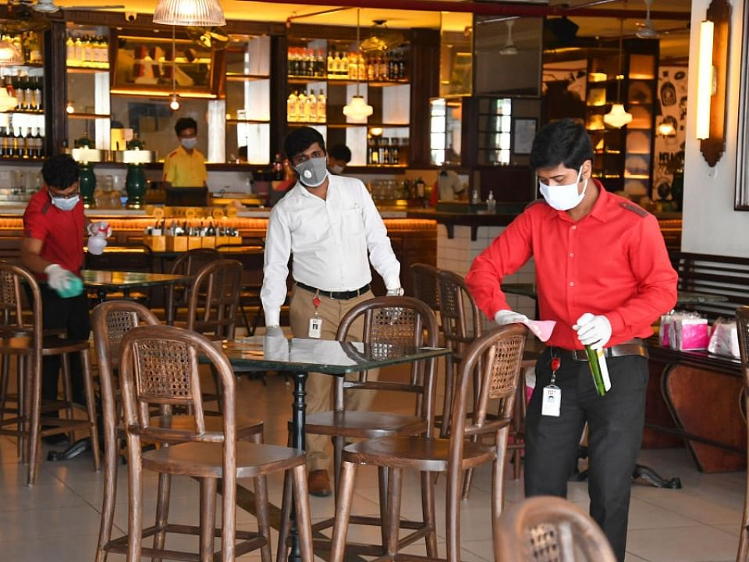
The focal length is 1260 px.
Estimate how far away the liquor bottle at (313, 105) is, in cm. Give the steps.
Edge pixels: (313, 93), (314, 122)
Actual span ≈ 33.7 cm
Apparent span = sqrt((314 - 313)^2 + (122 - 93)^2) = 29 px
Distance from the camera = focal length * actual span / apparent span = 1260 * 33.7 / 29 = 1464.2 cm
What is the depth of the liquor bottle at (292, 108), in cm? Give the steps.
Edge pixels: (293, 90), (293, 122)
Actual span ≈ 36.1 cm
Apparent span = 122 - 90 = 32 px
Distance from the camera = focal length * actual span / apparent span = 1260 * 36.1 / 32 = 1421.4 cm
